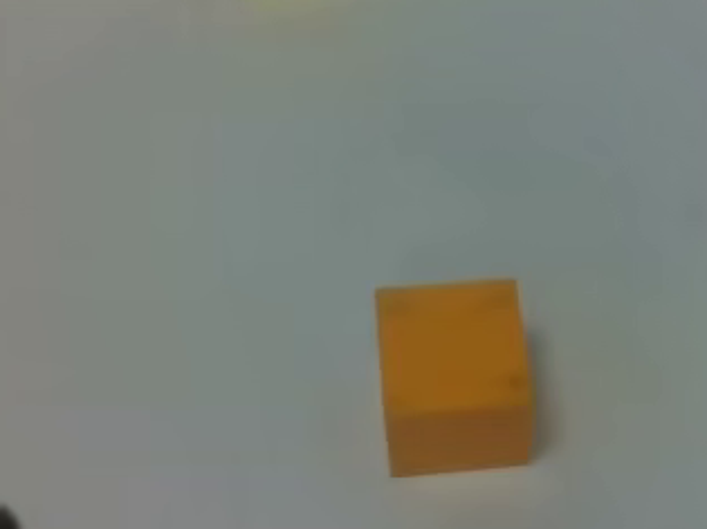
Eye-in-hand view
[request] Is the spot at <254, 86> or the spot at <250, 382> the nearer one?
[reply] spot at <250, 382>
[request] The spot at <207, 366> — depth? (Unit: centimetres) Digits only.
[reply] 40.5
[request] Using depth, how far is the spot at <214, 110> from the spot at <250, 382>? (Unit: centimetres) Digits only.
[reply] 10.9
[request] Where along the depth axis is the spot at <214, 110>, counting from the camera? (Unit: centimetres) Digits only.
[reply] 46.5
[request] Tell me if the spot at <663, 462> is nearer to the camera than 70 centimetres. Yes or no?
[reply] Yes
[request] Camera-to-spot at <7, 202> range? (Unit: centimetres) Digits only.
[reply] 44.4
